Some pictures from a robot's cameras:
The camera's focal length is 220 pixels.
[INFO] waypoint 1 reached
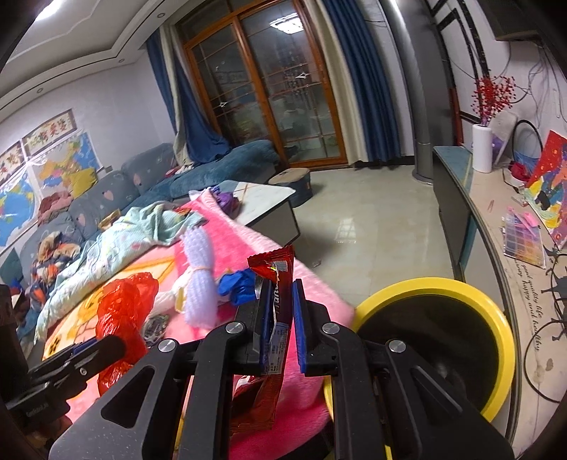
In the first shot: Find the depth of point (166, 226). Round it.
approximately 58 centimetres
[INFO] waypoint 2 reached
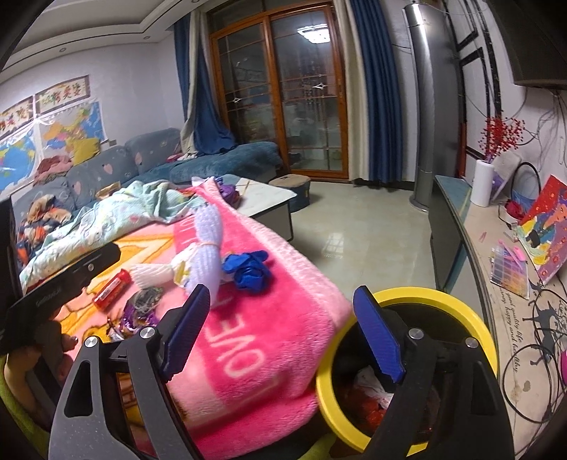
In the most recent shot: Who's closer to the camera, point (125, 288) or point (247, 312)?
point (247, 312)
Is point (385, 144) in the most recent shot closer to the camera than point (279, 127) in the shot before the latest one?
yes
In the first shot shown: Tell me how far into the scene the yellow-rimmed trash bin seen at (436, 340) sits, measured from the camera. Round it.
approximately 29 centimetres
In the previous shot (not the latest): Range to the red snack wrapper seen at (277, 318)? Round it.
approximately 10 centimetres
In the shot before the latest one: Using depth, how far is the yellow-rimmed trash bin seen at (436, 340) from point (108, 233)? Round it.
approximately 99 centimetres
